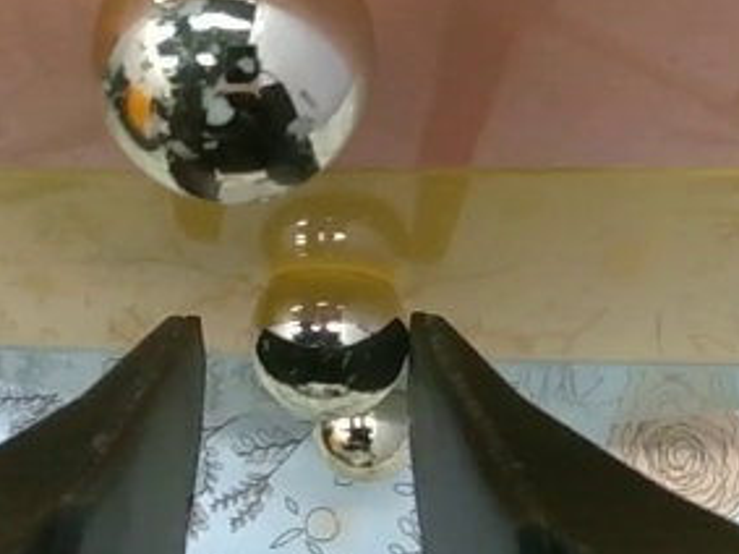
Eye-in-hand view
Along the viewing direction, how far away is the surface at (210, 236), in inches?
It's 5.4in away.

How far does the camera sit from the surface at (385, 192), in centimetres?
12.2cm, roughly.

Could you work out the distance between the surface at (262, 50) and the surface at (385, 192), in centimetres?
Just about 4.8cm.

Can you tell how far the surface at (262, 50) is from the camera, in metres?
The surface at (262, 50) sits about 0.075m away.

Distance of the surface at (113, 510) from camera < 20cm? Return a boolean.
True

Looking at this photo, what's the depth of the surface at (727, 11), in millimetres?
It's about 90mm away.

